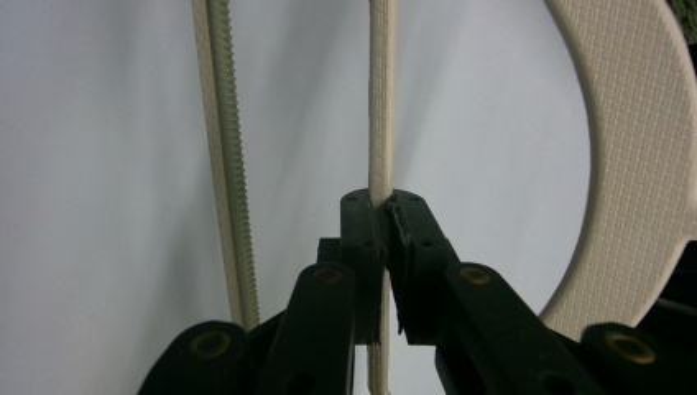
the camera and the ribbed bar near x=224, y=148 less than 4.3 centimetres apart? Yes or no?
no
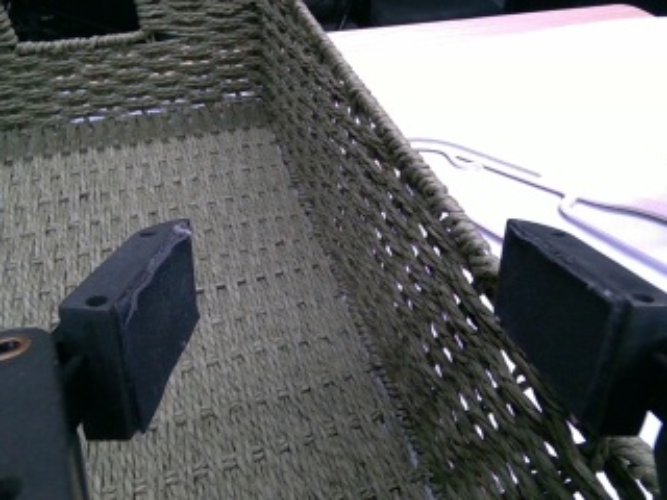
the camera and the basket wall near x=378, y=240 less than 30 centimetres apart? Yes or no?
yes
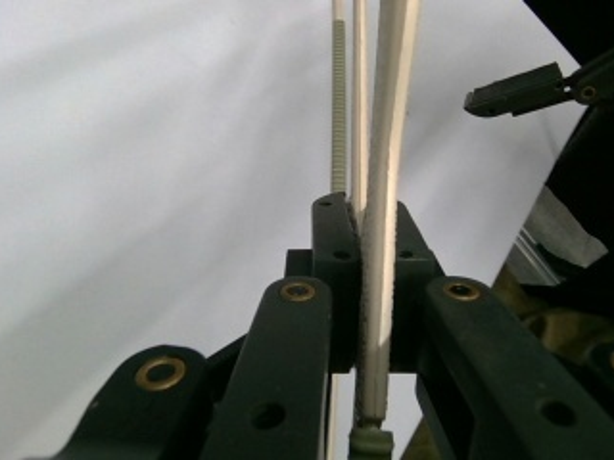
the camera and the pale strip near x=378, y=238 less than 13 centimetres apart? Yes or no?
yes
